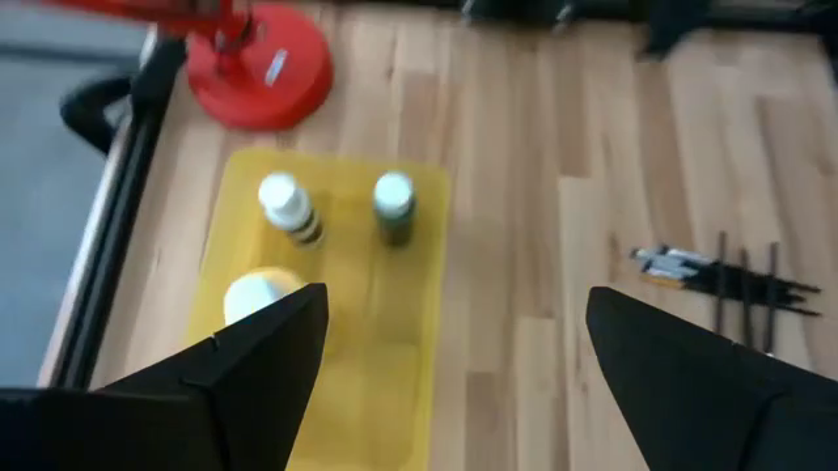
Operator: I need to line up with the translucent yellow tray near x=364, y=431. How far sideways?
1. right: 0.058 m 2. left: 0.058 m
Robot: 2
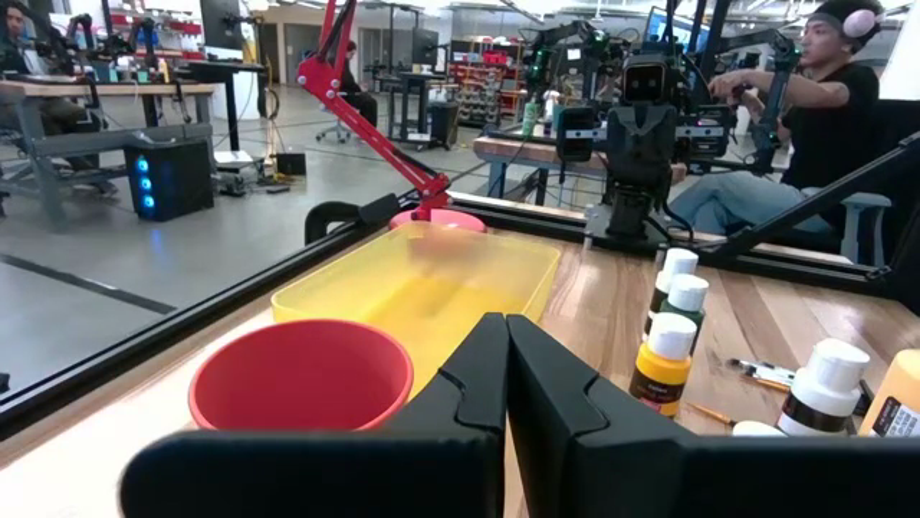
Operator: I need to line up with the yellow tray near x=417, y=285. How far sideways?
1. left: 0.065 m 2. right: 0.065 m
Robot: 1
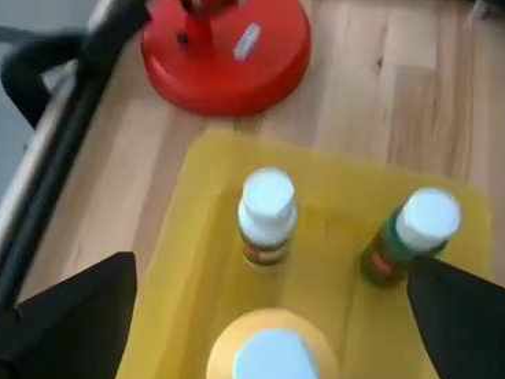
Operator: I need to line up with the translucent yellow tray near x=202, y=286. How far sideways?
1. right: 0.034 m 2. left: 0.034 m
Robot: 2
